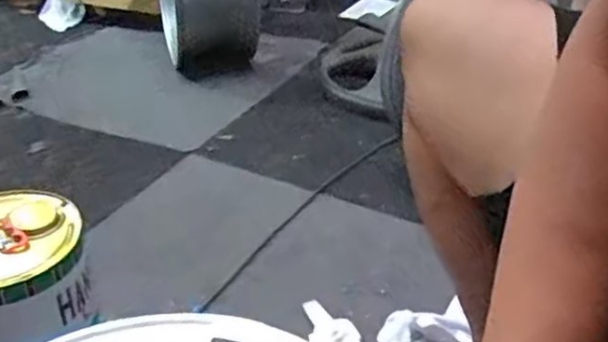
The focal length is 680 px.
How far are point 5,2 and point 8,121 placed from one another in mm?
878

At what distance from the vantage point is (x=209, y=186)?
1.111m

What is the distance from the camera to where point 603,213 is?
1.238 feet

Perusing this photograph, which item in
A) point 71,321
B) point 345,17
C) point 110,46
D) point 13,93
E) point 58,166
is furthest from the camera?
point 345,17

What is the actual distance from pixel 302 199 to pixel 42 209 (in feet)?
1.501

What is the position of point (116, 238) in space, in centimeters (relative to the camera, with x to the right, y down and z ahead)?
(-27.3, 9.7, 98.1)

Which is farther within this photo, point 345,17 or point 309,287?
point 345,17

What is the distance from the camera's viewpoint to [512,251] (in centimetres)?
39.9

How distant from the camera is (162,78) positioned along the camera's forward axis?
4.774ft

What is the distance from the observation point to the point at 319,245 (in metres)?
1.015

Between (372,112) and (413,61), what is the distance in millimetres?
764

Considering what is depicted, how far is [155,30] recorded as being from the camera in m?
1.777

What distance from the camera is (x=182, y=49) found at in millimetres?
1556

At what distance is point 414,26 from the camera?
56.6cm

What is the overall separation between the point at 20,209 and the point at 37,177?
490 millimetres

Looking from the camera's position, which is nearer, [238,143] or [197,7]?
[238,143]

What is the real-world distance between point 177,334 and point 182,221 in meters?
0.420

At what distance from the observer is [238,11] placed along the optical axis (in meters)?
1.694

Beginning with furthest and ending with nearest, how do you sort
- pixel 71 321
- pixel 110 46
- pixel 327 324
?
pixel 110 46, pixel 327 324, pixel 71 321

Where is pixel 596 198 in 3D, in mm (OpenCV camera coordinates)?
(161, 15, 379)

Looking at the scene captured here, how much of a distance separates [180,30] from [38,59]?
36.6cm

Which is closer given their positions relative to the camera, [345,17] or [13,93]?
[13,93]

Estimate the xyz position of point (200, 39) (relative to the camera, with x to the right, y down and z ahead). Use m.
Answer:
(-0.248, -0.315, 1.608)
